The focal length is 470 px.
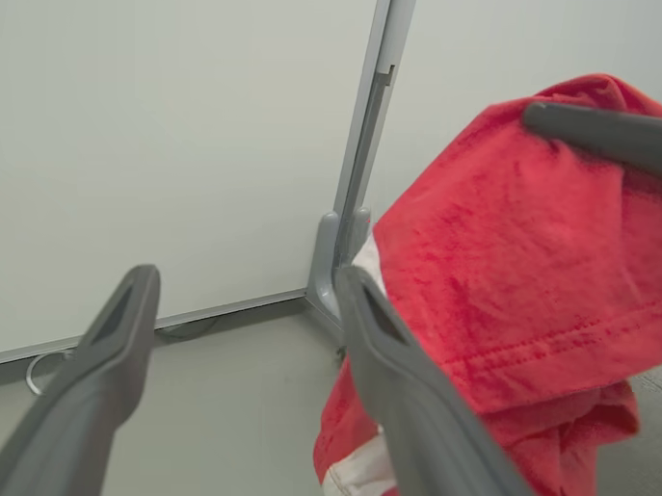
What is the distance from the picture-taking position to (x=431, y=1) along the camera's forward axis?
2.545 ft

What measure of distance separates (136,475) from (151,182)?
1.313 feet

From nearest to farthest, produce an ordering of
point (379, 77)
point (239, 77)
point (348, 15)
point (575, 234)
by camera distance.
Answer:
1. point (575, 234)
2. point (239, 77)
3. point (348, 15)
4. point (379, 77)

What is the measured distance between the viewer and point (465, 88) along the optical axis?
914 millimetres

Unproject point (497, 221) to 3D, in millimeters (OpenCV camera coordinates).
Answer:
(60, -9, 181)

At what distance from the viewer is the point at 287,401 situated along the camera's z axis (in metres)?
0.774

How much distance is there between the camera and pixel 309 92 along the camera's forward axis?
2.398ft

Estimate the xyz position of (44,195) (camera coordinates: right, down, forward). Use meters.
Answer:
(-0.367, -0.069, 0.561)

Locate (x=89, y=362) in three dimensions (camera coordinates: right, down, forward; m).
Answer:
(-0.041, 0.020, 0.075)

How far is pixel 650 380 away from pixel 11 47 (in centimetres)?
70.2

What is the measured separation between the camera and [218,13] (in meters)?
0.591

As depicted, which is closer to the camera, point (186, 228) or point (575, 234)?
point (575, 234)

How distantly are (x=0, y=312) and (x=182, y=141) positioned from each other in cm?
35.0

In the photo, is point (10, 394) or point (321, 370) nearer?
point (10, 394)

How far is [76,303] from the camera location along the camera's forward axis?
66.0 cm

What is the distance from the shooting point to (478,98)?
943 mm

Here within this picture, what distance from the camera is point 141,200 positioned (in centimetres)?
64.5

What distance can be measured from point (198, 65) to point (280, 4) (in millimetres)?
143

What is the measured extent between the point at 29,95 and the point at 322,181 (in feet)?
1.553

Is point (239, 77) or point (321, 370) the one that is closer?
point (239, 77)

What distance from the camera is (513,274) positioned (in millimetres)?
172

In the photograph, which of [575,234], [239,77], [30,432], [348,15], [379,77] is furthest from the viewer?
[379,77]
